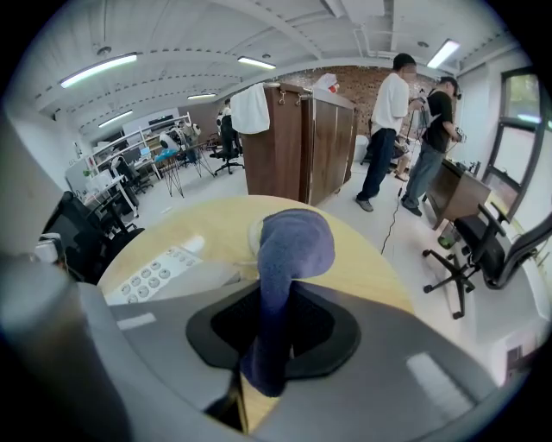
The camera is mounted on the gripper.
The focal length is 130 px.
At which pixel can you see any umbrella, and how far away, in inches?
no umbrella in this image
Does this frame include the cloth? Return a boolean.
true
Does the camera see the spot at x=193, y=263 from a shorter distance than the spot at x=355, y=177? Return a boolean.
true
